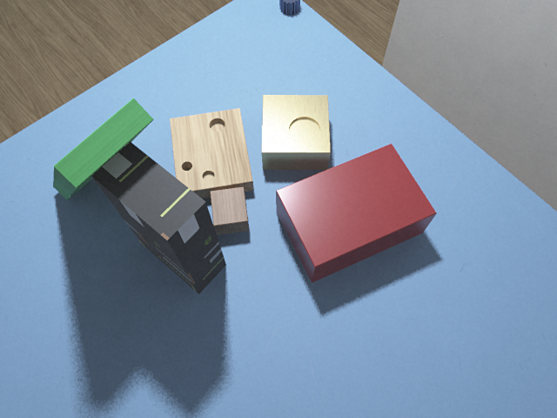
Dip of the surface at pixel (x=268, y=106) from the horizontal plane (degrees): 0
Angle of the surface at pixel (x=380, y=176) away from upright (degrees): 90
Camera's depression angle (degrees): 65
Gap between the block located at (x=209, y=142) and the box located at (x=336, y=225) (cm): 4
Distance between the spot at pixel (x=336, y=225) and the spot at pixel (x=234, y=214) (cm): 11
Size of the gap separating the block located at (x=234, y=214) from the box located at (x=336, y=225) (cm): 3
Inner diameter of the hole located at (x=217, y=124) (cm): 2
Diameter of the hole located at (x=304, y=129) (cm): 3
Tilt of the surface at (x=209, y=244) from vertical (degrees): 0
